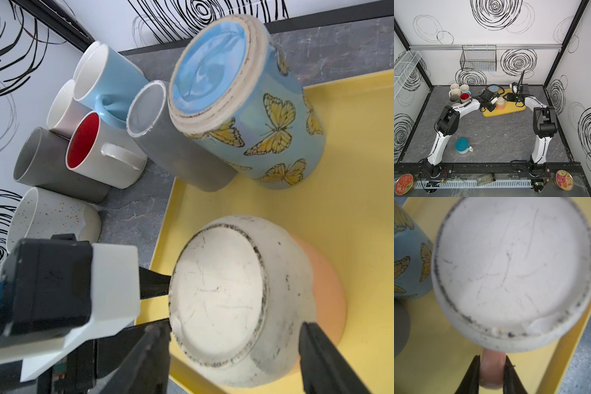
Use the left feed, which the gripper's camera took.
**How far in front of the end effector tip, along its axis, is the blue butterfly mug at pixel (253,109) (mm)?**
About 98 mm, forward only.

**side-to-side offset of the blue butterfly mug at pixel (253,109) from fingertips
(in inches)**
Something like 0.5 in to the right.

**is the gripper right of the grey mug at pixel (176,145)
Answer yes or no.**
yes

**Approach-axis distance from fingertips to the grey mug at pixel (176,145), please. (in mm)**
About 158 mm along the axis.

